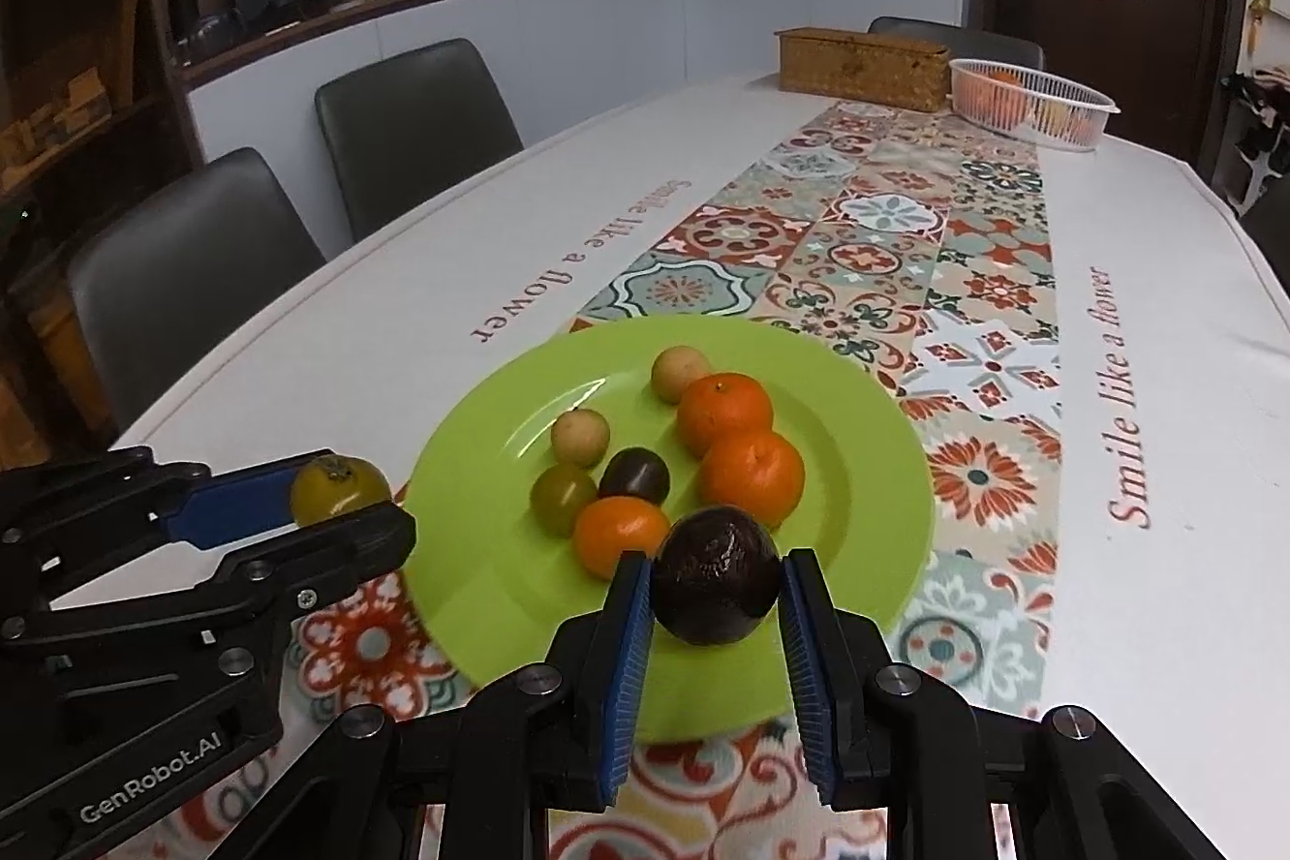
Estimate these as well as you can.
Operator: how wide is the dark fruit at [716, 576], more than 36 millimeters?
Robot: nope
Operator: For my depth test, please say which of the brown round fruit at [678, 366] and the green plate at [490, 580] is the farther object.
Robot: brown round fruit
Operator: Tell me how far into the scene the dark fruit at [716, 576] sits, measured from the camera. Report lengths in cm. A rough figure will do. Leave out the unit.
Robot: 11
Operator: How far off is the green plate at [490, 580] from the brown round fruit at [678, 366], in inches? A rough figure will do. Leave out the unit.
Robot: 5
